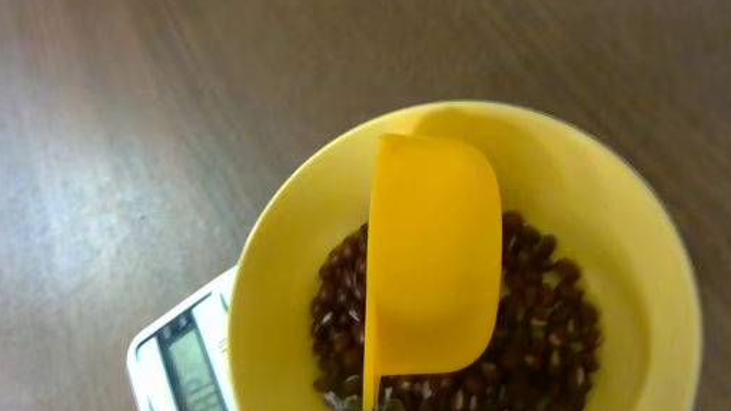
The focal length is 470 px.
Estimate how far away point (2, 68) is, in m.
0.34
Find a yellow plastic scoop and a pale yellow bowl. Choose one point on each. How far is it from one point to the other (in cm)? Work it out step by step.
Yellow plastic scoop: pixel (434, 204), depth ≈ 11.4 cm
Pale yellow bowl: pixel (580, 195), depth ≈ 13.1 cm
Gap in the image plane ≈ 4.3 cm
Depth gap = 13.1 − 11.4 = 1.7 cm
Distance = √(gap in the image plane² + depth gap²) = √(4.3² + 1.7²) = 4.6 cm
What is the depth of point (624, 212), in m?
0.12
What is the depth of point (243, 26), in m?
0.29
